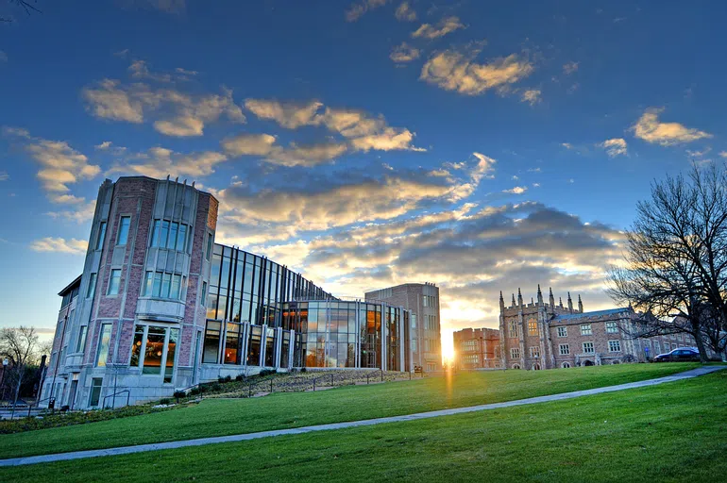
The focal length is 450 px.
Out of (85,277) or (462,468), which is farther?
(85,277)

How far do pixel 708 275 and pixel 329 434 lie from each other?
2188 cm

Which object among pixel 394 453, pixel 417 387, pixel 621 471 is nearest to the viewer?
pixel 621 471

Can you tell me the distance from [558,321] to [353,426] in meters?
71.1

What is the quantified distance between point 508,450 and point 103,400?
3281 centimetres

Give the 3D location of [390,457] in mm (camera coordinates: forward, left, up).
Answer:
(9320, -556, -4456)

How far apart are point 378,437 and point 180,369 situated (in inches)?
1159

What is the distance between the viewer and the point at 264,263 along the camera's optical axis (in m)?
58.9

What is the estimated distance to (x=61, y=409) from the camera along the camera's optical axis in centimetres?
3281

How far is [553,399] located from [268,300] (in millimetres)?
46259

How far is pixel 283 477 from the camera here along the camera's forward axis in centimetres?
815

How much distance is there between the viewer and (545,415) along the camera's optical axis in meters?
13.2

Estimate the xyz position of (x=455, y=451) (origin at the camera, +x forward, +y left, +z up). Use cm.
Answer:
(944, -193, -439)

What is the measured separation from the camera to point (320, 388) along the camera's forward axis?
35.4 m

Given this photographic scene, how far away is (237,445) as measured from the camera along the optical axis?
39.2 feet

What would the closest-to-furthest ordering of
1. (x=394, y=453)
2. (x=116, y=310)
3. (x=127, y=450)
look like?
1. (x=394, y=453)
2. (x=127, y=450)
3. (x=116, y=310)

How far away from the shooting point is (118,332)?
34406 millimetres

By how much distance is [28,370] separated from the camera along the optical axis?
2908 inches

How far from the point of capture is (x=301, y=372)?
2077 inches

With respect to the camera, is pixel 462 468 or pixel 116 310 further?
pixel 116 310

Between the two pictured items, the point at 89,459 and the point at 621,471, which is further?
the point at 89,459

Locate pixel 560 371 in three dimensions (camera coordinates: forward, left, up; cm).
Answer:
(3142, -1371, -904)

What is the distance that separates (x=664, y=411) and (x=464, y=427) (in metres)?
5.38
